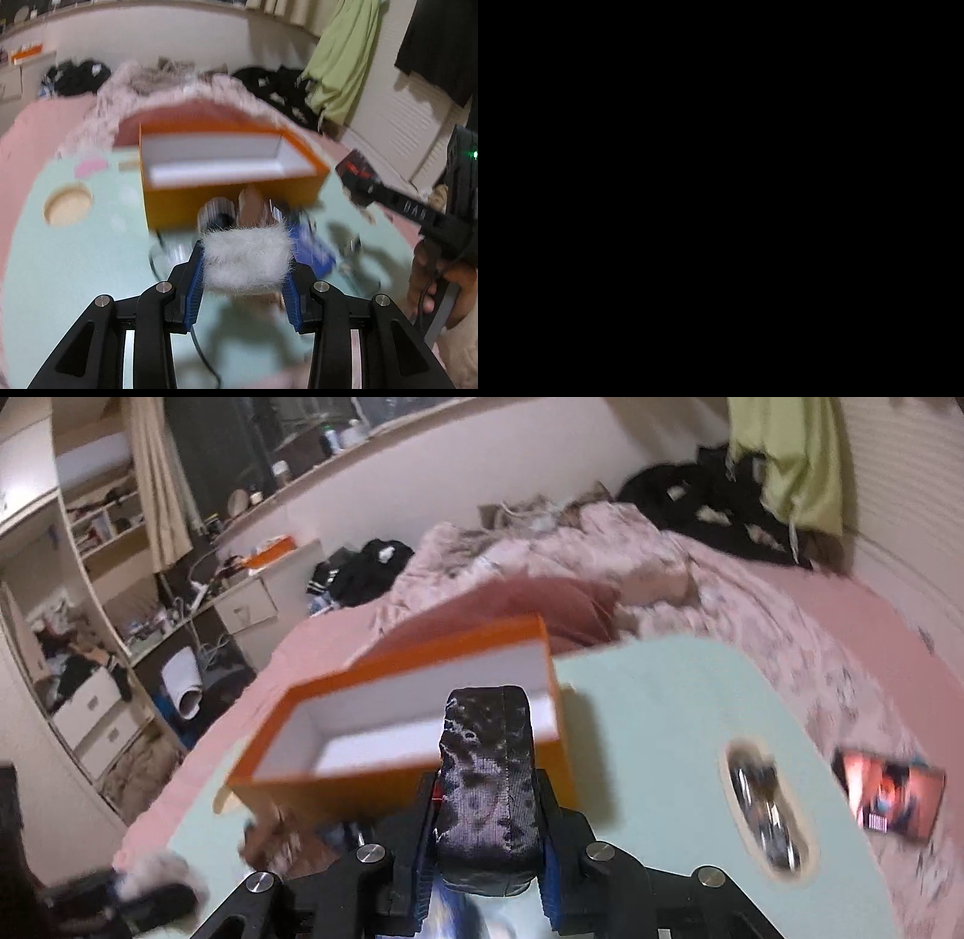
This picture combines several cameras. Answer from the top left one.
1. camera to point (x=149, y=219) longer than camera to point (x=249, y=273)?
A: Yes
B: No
A
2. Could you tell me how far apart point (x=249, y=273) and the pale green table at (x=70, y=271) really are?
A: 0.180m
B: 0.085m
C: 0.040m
A
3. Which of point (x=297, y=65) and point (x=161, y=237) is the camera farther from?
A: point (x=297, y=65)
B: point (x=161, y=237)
A
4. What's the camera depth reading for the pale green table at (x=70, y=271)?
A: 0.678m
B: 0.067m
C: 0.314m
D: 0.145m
D
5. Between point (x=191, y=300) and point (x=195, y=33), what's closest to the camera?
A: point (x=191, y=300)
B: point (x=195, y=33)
A
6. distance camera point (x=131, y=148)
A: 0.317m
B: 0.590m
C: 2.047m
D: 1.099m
A
